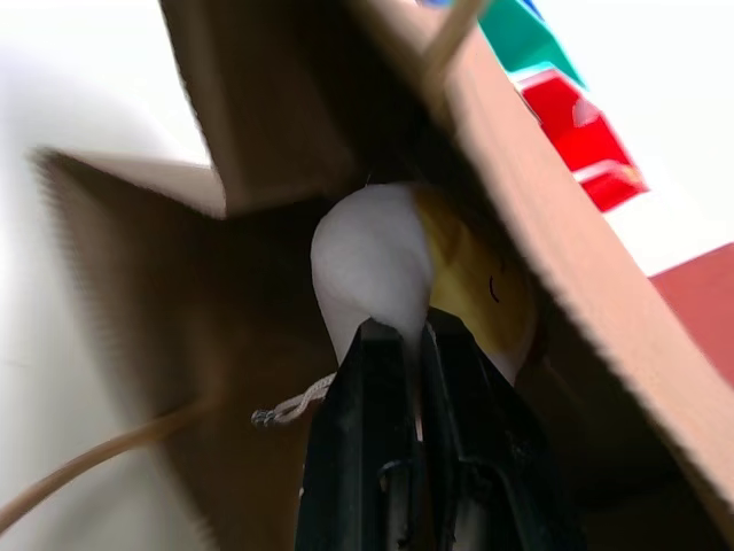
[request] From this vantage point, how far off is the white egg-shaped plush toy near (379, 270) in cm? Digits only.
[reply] 9.3
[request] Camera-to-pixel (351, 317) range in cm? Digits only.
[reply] 9.4
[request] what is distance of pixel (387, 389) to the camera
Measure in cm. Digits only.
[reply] 6.8
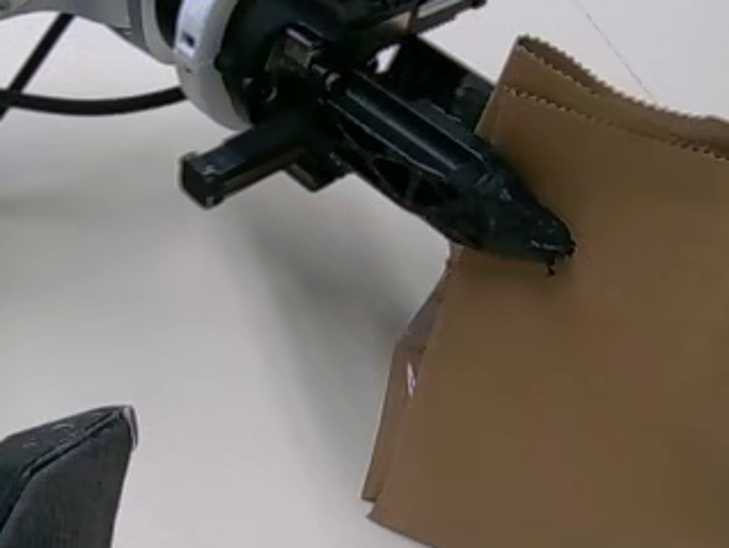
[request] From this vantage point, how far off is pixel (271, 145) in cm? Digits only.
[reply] 23.2
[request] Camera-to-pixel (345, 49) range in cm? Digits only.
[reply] 22.7
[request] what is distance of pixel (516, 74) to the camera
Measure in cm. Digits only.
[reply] 21.2
